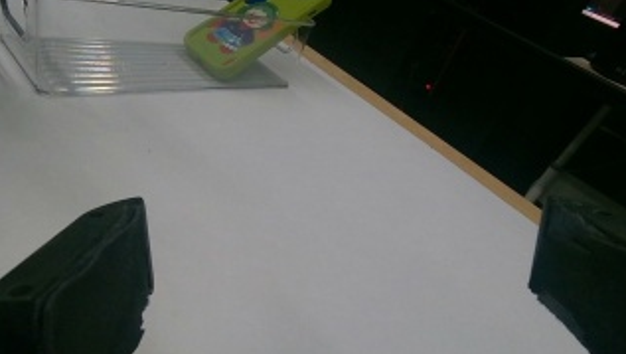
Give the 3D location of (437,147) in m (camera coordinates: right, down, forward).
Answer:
(0.159, -0.038, 0.556)

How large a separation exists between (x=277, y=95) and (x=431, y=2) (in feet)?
2.907

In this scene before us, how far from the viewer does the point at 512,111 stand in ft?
5.611

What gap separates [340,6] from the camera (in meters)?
1.728

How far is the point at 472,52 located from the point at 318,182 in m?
1.748

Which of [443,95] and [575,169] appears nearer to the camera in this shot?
[575,169]

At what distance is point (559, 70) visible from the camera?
104.5 cm

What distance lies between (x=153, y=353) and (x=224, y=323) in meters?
0.036

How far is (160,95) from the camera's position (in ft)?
1.177

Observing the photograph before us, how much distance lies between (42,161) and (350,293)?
7.76 inches

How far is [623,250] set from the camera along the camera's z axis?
0.235 feet

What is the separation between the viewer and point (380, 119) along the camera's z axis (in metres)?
0.502

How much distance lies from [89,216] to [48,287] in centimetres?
2.5

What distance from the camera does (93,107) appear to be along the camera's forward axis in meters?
0.309

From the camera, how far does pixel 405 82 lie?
1928 millimetres

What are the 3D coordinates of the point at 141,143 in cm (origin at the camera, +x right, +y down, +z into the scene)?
(-11.9, -2.3, 29.6)

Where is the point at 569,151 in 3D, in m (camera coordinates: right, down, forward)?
(0.908, -0.090, 1.534)

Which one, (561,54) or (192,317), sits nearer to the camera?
(192,317)

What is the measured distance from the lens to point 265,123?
388mm

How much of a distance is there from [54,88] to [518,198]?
0.488 meters

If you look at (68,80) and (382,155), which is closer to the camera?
(68,80)

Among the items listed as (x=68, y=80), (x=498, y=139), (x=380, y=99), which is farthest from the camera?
(x=498, y=139)

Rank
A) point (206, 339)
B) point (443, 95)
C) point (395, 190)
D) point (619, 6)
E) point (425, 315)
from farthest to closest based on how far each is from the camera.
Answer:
point (443, 95), point (619, 6), point (395, 190), point (425, 315), point (206, 339)
